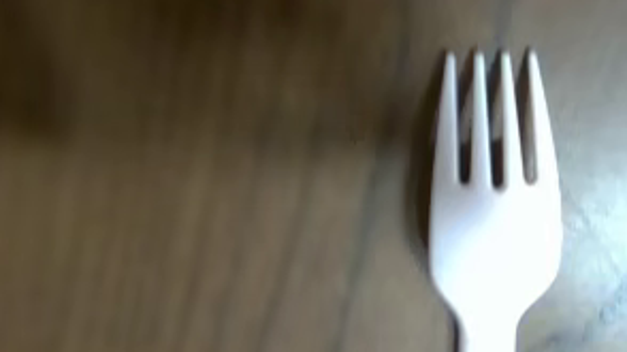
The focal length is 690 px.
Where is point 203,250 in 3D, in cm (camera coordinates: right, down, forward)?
(-2.2, 1.5, 14.4)

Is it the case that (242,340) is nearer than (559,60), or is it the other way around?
(559,60)

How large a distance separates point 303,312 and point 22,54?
74 mm

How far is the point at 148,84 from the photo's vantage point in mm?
132

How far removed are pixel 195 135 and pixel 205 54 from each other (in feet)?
0.052

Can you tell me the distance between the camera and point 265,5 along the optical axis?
126 millimetres

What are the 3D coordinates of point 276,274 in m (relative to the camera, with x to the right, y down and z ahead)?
(-0.007, 0.021, 0.145)

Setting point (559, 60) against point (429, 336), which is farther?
point (429, 336)

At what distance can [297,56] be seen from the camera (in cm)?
12.9

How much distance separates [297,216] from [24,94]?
5.6 cm

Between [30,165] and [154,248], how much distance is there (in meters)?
0.028

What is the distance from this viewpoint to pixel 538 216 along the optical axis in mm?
131

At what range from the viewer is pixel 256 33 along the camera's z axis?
0.418ft

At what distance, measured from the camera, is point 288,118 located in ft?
0.436

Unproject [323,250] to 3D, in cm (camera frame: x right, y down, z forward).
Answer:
(0.2, 1.5, 14.3)

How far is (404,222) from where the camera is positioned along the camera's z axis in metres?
0.140

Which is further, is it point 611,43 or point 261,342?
point 261,342

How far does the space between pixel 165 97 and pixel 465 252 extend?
65mm

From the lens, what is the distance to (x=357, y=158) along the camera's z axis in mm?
135

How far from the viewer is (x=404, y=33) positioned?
0.126 metres

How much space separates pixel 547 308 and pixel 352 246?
4.5 cm
